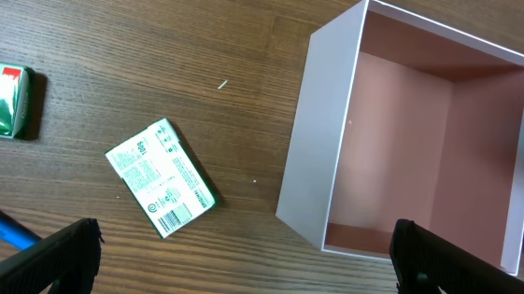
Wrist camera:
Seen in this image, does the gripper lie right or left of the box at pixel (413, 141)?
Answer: left
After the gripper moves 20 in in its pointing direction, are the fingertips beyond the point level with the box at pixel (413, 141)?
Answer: yes
